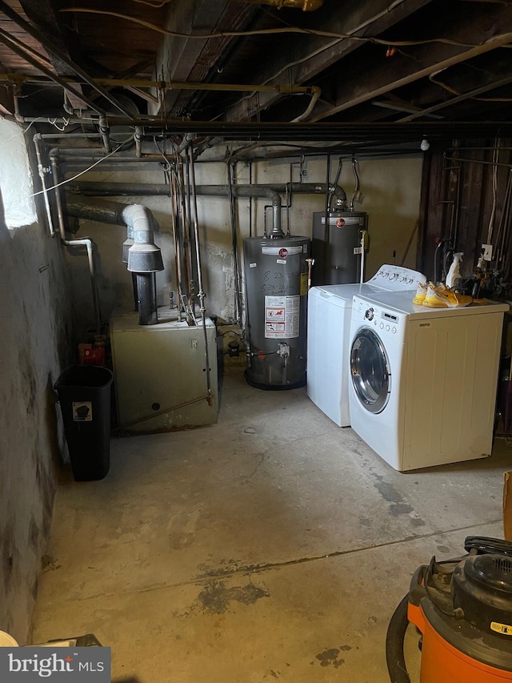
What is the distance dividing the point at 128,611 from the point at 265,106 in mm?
2577

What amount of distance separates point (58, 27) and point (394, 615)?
2393 millimetres

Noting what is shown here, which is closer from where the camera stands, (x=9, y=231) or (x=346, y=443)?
(x=9, y=231)

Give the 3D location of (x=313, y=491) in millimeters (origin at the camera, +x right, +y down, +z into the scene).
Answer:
(328, 858, 2744)

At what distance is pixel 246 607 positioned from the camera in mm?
1957

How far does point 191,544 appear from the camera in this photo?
2322mm

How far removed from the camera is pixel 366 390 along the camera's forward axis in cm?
316

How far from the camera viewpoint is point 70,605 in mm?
1972

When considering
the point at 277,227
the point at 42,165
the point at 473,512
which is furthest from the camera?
the point at 277,227

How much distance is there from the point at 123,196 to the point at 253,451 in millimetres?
2448

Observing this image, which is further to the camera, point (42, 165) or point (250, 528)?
point (42, 165)

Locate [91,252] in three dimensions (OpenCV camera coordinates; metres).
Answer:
(-1.34, -0.72, 3.89)

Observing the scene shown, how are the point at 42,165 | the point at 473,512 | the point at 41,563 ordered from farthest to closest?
the point at 42,165 > the point at 473,512 > the point at 41,563

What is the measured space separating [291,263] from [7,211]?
207 cm

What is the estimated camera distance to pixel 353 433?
3432 mm

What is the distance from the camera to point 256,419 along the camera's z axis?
368 centimetres

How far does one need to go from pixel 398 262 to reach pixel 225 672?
3930 millimetres

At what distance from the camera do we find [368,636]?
5.98ft

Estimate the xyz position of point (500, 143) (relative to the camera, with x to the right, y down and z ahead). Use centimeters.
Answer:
(180, -146, 352)

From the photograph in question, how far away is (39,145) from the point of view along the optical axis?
3.29 meters

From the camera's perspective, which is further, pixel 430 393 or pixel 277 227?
pixel 277 227

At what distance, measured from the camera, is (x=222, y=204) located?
4.36 meters

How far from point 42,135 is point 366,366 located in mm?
2703
